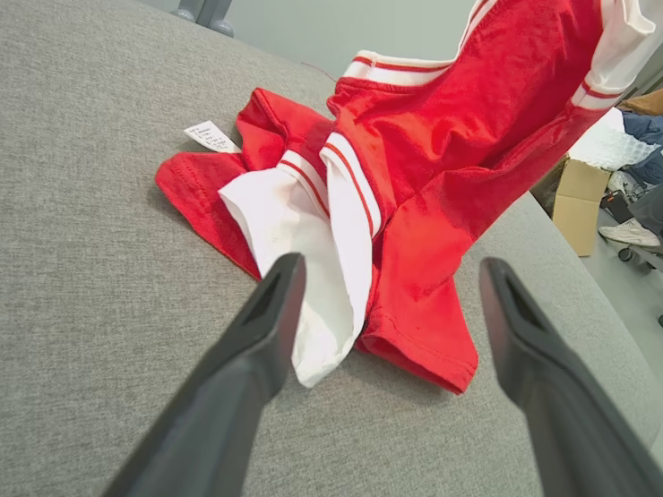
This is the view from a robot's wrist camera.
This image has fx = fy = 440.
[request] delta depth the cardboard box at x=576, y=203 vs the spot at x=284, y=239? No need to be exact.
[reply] 1.26 meters.
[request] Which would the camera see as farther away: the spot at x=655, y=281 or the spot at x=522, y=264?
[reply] The spot at x=655, y=281 lies farther out.
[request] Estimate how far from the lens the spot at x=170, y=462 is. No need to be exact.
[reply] Its depth is about 0.06 meters.
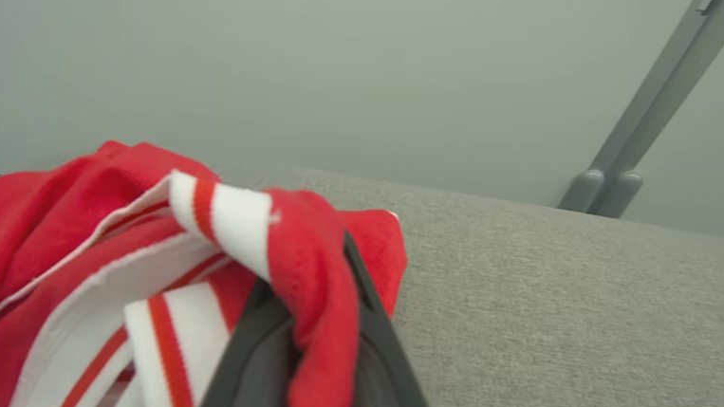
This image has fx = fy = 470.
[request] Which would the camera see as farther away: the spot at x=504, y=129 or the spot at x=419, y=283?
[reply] The spot at x=504, y=129 lies farther out.
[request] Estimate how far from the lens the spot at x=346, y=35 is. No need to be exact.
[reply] Its depth is about 0.50 meters.
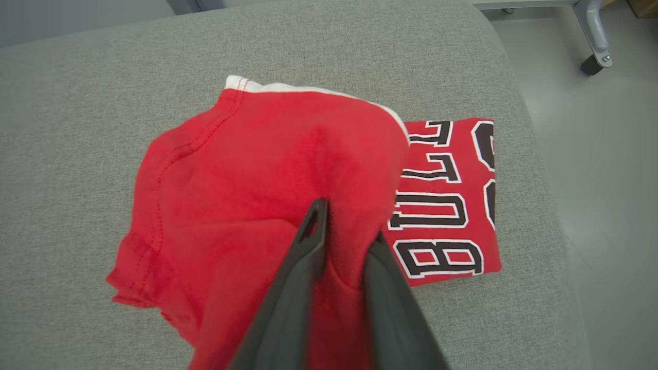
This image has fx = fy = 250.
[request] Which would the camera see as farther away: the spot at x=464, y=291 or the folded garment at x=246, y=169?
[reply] The spot at x=464, y=291 lies farther out.
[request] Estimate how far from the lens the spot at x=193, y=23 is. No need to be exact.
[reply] Its depth is about 0.22 meters.
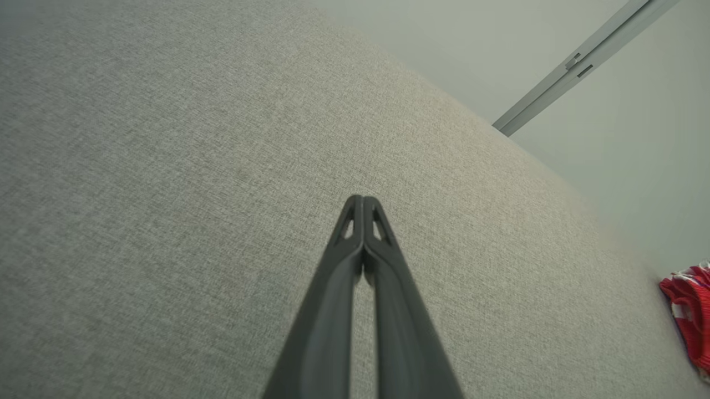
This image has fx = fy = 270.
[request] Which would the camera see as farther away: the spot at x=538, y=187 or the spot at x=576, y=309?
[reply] The spot at x=538, y=187 lies farther out.
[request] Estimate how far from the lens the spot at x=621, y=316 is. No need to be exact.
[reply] Its depth is about 0.27 meters.
